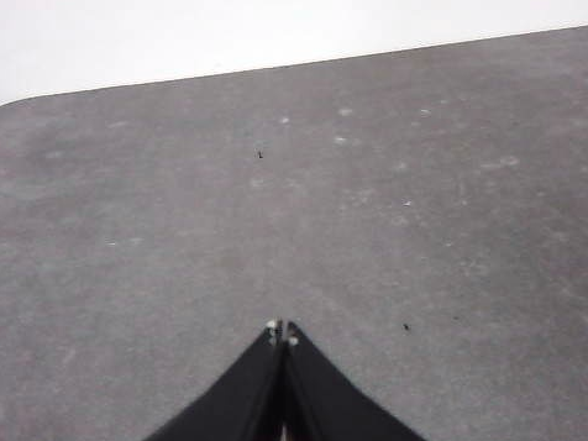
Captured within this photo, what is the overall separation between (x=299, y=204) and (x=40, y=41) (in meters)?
0.46

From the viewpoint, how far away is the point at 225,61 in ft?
2.42

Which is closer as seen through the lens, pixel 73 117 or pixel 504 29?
pixel 73 117

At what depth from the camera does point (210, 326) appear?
32.4 cm

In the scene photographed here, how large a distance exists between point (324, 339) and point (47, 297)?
0.19 meters

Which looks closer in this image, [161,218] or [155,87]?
[161,218]

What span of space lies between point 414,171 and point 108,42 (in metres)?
0.45

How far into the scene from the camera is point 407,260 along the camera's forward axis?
0.36m

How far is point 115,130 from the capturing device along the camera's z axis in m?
0.62

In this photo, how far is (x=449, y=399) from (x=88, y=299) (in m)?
0.23

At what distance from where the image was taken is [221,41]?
726mm

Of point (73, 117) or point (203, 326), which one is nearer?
point (203, 326)

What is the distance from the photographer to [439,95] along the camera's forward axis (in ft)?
1.99

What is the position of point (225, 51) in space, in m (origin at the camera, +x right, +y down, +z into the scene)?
(-0.089, -0.221, 0.733)

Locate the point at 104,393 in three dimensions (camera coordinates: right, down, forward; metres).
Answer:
(-0.098, 0.089, 0.288)

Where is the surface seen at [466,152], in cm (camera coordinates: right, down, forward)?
(14.8, -5.8, 48.6)

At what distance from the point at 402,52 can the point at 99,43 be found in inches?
15.50

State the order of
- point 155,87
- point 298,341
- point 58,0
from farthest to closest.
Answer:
point 155,87
point 58,0
point 298,341

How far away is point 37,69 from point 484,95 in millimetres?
540

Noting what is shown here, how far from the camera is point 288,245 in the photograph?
0.39 m

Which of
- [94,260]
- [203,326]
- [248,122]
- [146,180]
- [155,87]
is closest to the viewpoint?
[203,326]

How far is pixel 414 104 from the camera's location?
1.945 feet

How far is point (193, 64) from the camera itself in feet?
2.42
